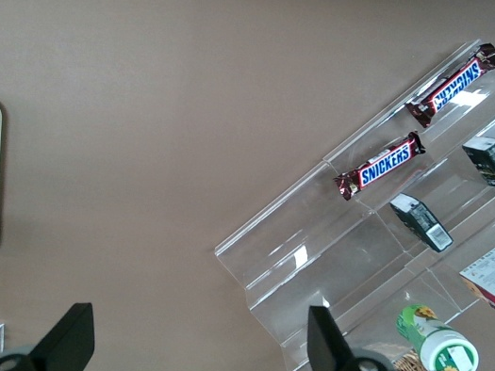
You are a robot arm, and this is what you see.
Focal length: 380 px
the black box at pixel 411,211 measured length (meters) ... 0.086
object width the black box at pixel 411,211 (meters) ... 0.035
